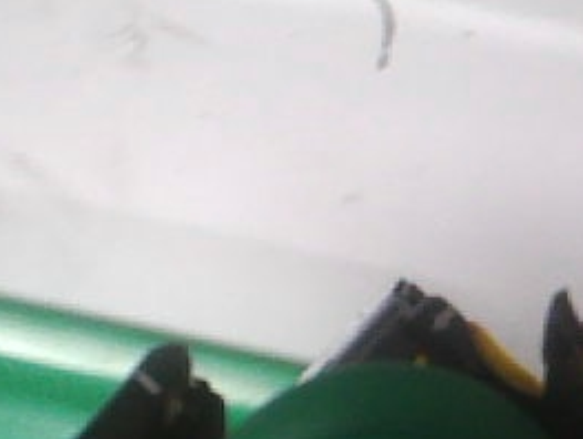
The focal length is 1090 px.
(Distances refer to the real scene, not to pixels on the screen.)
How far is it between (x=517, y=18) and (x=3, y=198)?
157mm

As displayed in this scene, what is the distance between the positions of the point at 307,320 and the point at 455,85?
8.0 cm

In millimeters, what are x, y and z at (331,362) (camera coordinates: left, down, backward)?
(-5, 16, -127)

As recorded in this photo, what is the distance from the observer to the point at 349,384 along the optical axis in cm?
9.9

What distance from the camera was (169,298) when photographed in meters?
0.31

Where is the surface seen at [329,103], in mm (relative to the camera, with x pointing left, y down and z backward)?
(-11, -34, -315)

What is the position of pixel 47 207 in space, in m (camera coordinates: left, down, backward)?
(0.069, -0.004, -0.315)

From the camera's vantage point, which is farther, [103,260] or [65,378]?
[103,260]

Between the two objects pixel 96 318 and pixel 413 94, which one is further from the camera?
pixel 413 94

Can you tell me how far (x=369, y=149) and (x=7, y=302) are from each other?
0.11 metres

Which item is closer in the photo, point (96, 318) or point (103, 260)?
point (96, 318)

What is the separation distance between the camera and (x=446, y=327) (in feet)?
0.40

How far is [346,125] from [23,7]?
10.2cm

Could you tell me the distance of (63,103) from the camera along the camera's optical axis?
0.32 meters

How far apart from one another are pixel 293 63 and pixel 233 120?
2.4 cm

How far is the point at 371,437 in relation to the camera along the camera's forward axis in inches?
3.69

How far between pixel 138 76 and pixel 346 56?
61 millimetres

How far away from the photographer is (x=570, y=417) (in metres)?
0.10

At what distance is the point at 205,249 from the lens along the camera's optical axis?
0.31 metres

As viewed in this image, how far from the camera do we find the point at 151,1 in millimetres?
323

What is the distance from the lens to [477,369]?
0.12 metres
